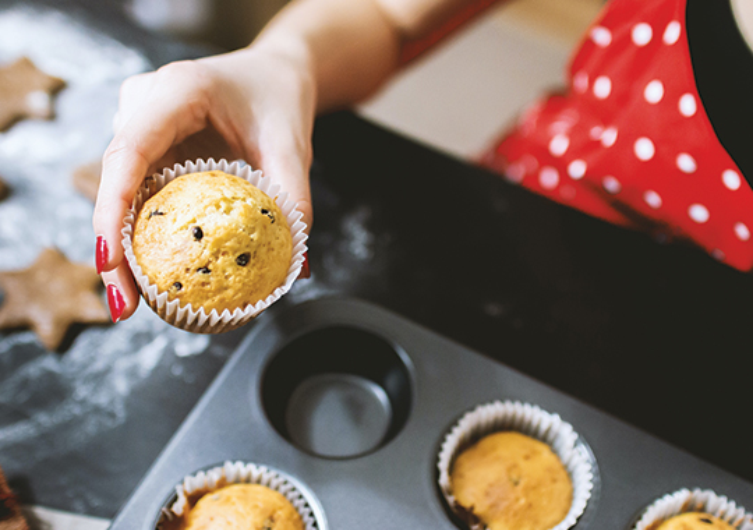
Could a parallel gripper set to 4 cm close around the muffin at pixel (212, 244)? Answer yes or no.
No.

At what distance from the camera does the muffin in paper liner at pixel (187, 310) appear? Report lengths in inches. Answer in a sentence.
From where the picture was taken, the muffin in paper liner at pixel (187, 310) is about 11.9 in away.

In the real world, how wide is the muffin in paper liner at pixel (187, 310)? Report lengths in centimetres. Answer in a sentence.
The muffin in paper liner at pixel (187, 310) is roughly 6.8 cm across.

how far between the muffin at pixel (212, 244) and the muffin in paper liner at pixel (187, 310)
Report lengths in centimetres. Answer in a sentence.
Measured point to point, the muffin at pixel (212, 244) and the muffin in paper liner at pixel (187, 310) are 2.6 cm apart.

